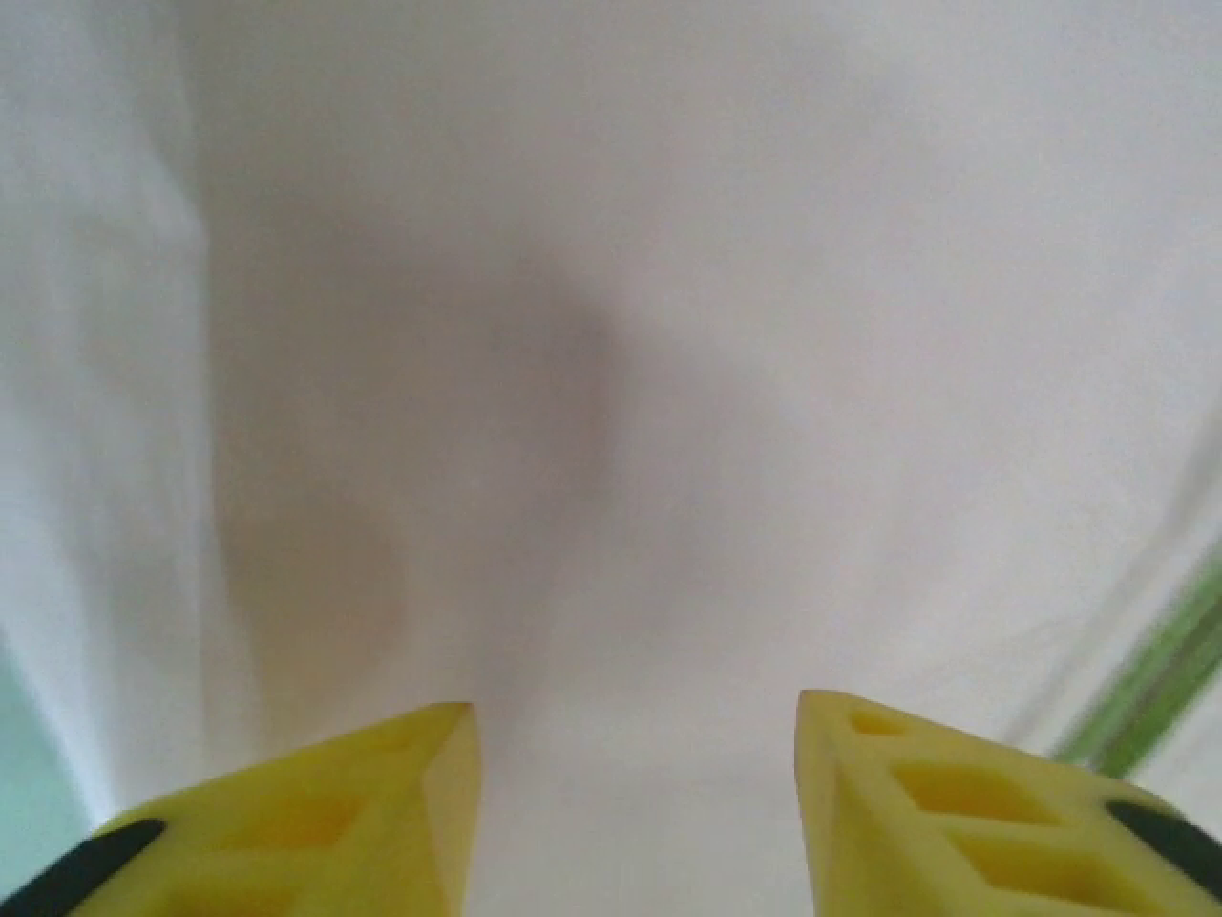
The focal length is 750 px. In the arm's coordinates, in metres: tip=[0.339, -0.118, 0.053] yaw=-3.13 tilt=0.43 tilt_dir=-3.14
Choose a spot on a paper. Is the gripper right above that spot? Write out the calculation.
Paper: pixel (669, 381)
Going straight down, the gripper lands at: (535, 576)
Offset right in the picture ≈ 0.024 m
Offset up in the picture ≈ 0.031 m
Picture right, in the arm's axes = (cos(yaw), sin(yaw)) = (cos(-3.13), sin(-3.13)) = (-1.000, -0.012)
Picture up, in the arm's axes = (-sin(yaw), cos(yaw)) = (0.012, -1.000)
Move = offset right * picture right + offset up * picture up = 0.024 * (-1.000, -0.012) + 0.031 * (0.012, -1.000) = (-0.024, -0.031) m
Goal = tip + move = (0.339, -0.118) + (-0.024, -0.031) = (0.315, -0.149) m
Distance to move = sqrt((-0.024)^2 + (-0.031)^2) = 0.039 m
Lined up (within 0.02 m)? 0.039 >= 0.02, so no
